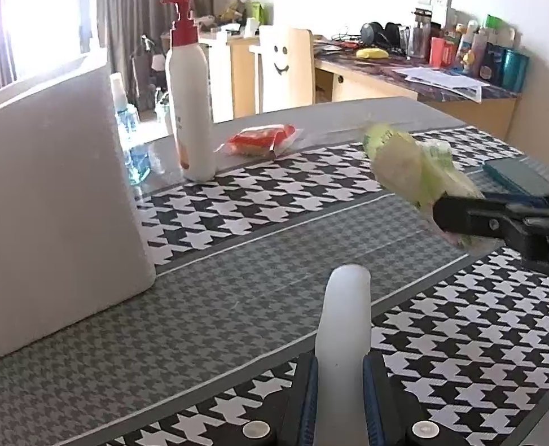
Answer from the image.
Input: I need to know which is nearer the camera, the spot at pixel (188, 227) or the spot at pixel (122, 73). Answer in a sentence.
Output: Depth-wise, of the spot at pixel (188, 227) and the spot at pixel (122, 73), the nearer is the spot at pixel (188, 227).
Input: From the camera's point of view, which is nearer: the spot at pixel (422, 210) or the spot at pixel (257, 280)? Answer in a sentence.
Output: Between the spot at pixel (422, 210) and the spot at pixel (257, 280), the one more in the foreground is the spot at pixel (422, 210).
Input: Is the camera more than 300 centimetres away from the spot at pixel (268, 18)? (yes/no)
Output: no
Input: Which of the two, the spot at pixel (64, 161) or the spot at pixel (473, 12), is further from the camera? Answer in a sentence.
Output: For the spot at pixel (64, 161) versus the spot at pixel (473, 12), the deeper object is the spot at pixel (473, 12).
